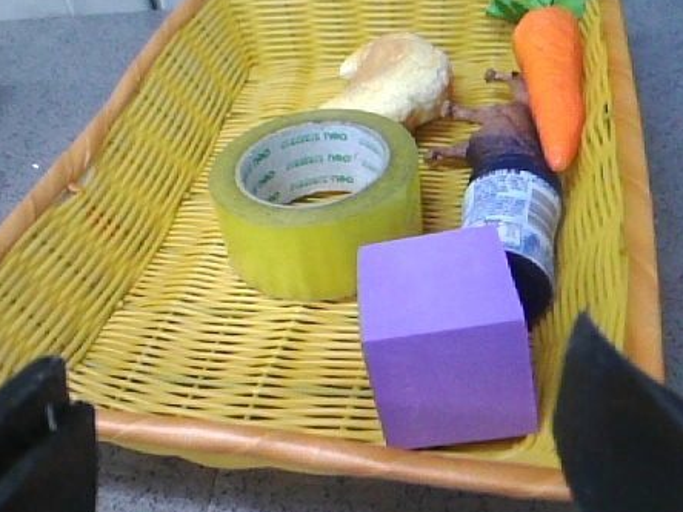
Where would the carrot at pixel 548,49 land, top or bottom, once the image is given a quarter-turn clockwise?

Bottom

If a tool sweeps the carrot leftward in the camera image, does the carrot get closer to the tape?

Yes

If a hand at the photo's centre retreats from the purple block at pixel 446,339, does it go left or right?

Left

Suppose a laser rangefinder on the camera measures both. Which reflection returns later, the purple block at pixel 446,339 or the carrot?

The carrot

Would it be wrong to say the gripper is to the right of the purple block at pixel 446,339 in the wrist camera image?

Yes

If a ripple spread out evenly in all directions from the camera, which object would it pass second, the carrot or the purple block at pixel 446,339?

The carrot

